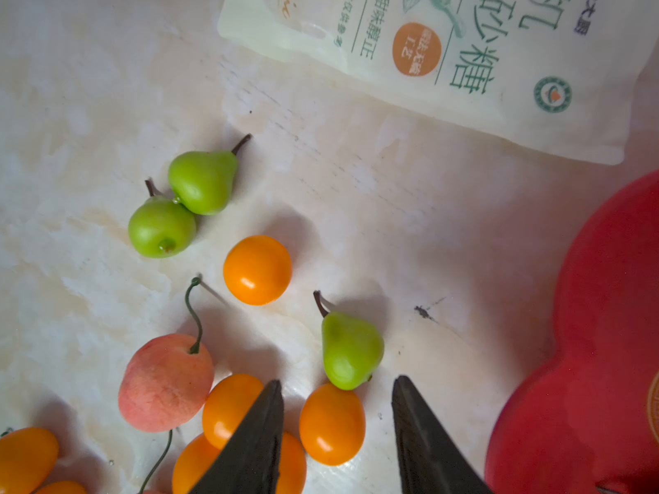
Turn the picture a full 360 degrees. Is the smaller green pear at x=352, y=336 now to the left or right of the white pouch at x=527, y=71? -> left
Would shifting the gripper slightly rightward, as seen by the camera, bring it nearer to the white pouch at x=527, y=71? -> yes
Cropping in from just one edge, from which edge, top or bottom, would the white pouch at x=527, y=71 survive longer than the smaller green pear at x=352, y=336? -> bottom
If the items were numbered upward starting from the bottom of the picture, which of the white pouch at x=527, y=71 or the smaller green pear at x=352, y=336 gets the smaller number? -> the smaller green pear
